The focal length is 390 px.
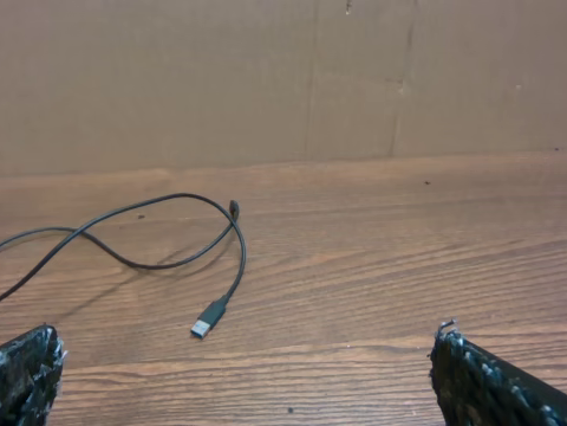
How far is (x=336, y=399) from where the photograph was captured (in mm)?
269

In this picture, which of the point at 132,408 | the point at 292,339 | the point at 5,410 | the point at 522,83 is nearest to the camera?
the point at 5,410

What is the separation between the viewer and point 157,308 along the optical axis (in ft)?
1.103

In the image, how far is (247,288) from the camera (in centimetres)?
36.5

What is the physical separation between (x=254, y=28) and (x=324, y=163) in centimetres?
22.7

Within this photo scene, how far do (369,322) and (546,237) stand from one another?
267 mm

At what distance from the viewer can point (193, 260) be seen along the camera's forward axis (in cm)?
39.6

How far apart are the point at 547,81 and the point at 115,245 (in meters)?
0.702

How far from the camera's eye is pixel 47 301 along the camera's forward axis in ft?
1.106

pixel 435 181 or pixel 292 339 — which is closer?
pixel 292 339

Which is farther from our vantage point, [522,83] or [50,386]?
[522,83]

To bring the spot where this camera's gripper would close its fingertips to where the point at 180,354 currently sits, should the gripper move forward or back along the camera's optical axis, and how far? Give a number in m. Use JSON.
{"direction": "forward", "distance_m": 0.199}

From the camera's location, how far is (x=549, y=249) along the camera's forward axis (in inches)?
17.29

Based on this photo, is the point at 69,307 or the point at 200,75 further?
the point at 200,75

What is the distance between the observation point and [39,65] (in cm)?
50.4

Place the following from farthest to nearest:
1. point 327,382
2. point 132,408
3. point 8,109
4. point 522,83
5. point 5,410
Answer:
point 522,83 > point 8,109 > point 327,382 > point 132,408 > point 5,410

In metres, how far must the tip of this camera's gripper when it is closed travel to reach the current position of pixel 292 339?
0.229

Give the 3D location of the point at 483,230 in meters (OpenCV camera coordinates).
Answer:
(0.235, 0.020, 0.469)

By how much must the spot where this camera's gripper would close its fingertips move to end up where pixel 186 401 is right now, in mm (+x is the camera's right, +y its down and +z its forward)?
(-59, 97, 165)

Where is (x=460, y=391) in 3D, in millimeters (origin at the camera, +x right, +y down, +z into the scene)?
(39, 39, 87)

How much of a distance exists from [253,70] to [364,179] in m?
0.229

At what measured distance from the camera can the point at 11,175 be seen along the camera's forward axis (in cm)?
56.5

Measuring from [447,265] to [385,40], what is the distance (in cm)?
35.0

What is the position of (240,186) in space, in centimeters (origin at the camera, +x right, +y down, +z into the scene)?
(-6.3, -3.8, 55.2)

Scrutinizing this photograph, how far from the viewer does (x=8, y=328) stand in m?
0.306

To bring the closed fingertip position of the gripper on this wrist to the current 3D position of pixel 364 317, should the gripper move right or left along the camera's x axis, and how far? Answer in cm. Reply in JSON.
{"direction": "right", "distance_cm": 7.8}

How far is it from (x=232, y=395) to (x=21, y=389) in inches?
8.40
